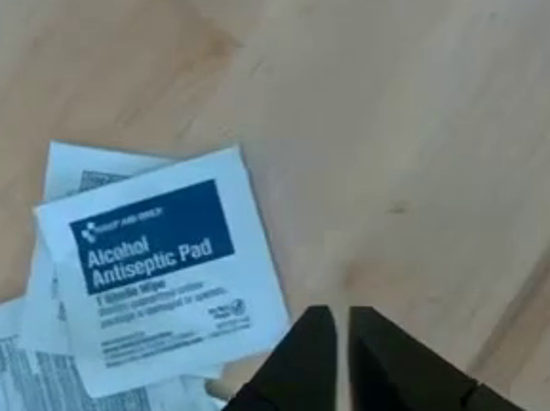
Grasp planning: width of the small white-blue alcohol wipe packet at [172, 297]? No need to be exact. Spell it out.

Fifty-one millimetres

